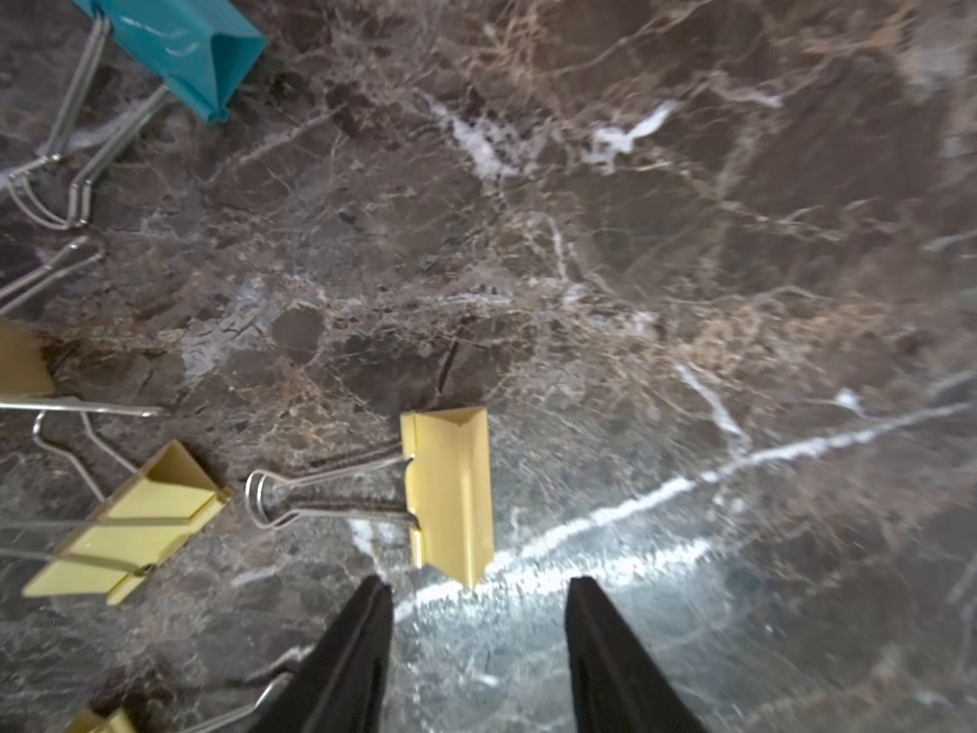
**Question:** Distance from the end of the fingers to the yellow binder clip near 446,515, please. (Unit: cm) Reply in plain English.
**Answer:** It's 3.9 cm.

